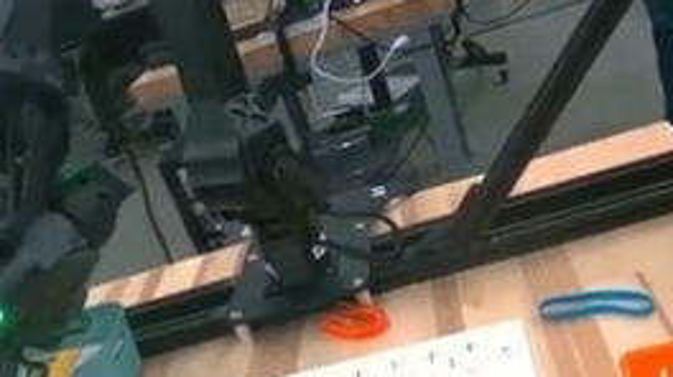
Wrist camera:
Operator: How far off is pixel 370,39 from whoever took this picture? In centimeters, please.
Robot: 186.5 cm
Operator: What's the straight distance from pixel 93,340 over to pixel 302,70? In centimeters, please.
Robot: 127.7 cm
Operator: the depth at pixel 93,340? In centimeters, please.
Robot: 69.5 cm
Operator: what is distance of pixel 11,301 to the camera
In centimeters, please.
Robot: 47.2 cm
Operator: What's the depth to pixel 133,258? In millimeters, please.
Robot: 3218 mm
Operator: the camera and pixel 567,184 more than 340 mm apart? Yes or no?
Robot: Yes
